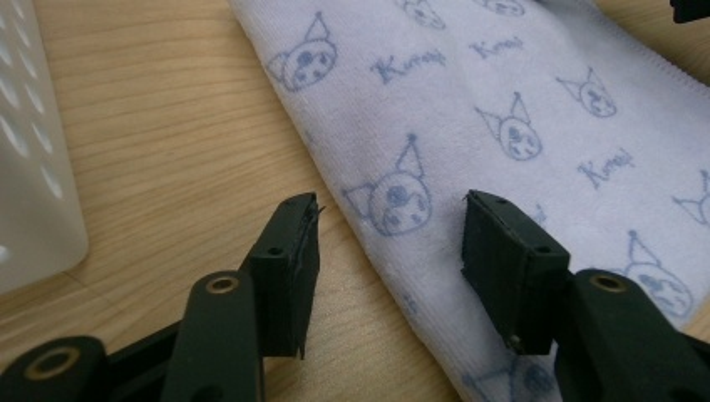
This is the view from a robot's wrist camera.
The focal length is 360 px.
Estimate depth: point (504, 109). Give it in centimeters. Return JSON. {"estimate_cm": 11.8}
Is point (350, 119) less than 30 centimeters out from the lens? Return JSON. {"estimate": true}
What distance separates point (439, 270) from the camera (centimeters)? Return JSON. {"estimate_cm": 8.9}
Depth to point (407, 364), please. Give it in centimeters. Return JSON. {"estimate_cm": 9.9}
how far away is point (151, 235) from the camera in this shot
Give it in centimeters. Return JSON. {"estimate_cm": 10.5}
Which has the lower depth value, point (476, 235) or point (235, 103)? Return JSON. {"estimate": "point (476, 235)"}
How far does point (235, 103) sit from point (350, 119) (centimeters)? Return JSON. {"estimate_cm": 5.0}
